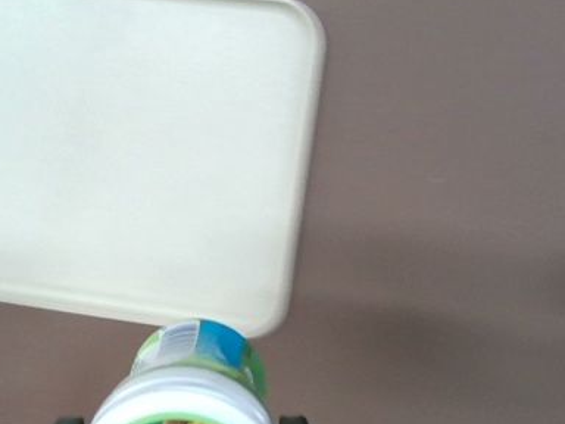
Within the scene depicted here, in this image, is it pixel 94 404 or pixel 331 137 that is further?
pixel 94 404

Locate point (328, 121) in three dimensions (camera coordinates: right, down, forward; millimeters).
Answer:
(35, -70, 450)

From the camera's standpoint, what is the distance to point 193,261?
1.544 feet

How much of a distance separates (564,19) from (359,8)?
145mm

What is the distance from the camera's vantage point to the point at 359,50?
0.440m

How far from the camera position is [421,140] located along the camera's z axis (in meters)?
0.453

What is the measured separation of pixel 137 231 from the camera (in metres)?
0.466

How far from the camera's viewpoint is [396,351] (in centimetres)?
48.8

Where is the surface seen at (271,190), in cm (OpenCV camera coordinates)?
(-1.0, -1.7, 45.9)

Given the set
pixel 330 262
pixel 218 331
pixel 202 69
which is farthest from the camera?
pixel 330 262

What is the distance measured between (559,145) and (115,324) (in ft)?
1.265

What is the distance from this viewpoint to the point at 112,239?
468 mm

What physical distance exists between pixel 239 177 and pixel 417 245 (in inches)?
6.02

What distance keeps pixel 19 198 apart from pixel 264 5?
25.3cm

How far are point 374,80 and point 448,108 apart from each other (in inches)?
2.34

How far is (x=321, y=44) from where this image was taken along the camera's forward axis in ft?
1.436

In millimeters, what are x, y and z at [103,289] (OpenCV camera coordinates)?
(-155, 67, 476)

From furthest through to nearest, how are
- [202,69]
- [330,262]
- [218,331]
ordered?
[330,262]
[202,69]
[218,331]

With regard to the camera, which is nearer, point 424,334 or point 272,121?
point 272,121

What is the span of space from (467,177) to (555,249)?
0.092m

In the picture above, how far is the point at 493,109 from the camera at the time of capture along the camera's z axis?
1.470 feet

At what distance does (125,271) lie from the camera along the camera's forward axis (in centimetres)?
47.3

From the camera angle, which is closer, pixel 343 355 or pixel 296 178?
pixel 296 178
